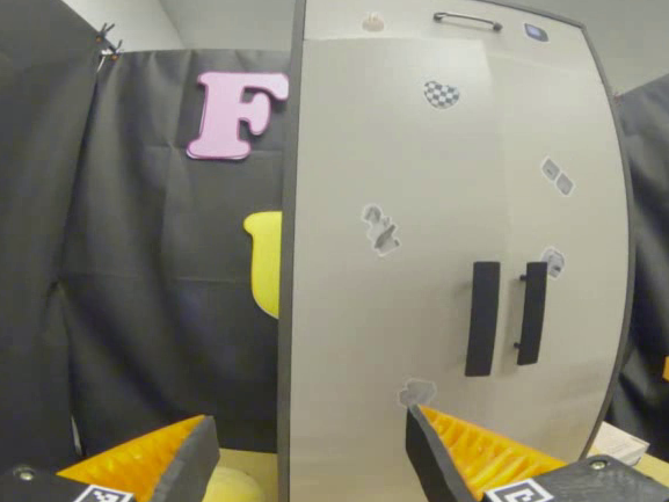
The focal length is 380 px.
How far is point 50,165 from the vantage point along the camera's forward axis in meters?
0.784

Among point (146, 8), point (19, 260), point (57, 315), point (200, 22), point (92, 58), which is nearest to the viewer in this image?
point (19, 260)

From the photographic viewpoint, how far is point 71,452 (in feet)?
2.263

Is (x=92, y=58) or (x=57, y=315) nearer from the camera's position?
(x=57, y=315)

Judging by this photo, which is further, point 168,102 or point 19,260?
point 168,102

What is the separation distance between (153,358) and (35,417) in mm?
403

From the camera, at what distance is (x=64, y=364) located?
768 millimetres

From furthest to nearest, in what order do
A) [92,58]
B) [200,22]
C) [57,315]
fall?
[200,22]
[92,58]
[57,315]

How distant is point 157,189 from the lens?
0.975 metres

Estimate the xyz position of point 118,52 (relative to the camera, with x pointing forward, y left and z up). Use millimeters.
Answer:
(1015, 789, 829)

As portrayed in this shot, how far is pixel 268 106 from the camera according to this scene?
1.085 meters

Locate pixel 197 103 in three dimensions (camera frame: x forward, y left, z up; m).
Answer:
(1.050, 0.437, 0.538)

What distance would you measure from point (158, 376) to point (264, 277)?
0.443 meters

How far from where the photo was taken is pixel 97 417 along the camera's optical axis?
0.826 meters

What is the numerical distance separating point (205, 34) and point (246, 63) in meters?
2.123

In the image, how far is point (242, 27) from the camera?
246.5cm

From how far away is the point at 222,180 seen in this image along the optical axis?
1.025 meters

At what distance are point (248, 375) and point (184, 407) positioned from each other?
224mm

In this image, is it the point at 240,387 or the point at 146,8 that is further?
the point at 146,8

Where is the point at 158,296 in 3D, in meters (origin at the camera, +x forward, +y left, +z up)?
(0.925, 0.478, -0.146)

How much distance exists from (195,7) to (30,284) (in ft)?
8.873

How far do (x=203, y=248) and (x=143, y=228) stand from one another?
7.48 inches

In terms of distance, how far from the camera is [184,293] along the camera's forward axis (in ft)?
3.103
